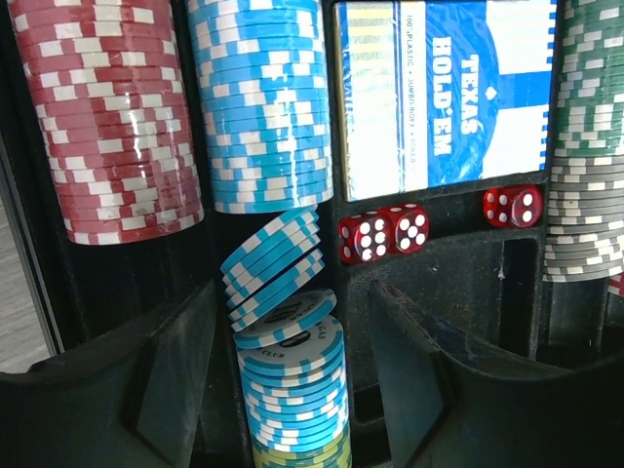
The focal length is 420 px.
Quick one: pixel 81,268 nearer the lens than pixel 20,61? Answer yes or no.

No.

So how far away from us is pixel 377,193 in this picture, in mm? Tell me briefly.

Looking through the camera, pixel 377,193 is about 155 millimeters away.

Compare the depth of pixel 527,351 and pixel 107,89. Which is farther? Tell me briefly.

When pixel 527,351 and pixel 107,89 are compared by camera distance, the farther is pixel 527,351.

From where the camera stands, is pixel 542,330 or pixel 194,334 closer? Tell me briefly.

Pixel 542,330 and pixel 194,334 differ in depth, and the closer of them is pixel 194,334.

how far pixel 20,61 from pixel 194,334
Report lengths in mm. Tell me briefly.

The 3D distance between pixel 20,61 and pixel 194,334 comes to 85 millimeters.

